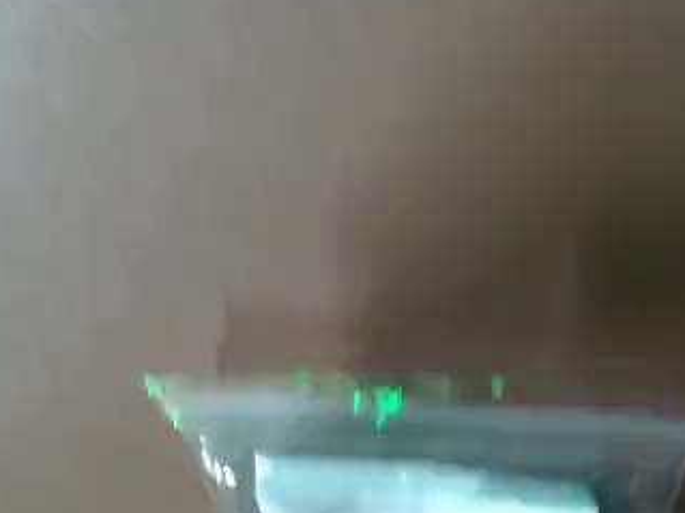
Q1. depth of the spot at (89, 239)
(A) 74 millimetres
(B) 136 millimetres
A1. (B)

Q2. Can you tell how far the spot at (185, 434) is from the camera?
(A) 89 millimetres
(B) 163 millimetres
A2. (B)

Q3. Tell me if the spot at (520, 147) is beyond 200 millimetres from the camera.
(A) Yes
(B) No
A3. (B)

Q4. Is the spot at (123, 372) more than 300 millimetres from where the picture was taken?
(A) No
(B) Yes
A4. (A)

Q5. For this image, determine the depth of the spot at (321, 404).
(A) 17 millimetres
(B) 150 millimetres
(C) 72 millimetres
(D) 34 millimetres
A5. (B)

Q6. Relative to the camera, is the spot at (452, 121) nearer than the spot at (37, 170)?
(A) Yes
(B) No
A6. (A)

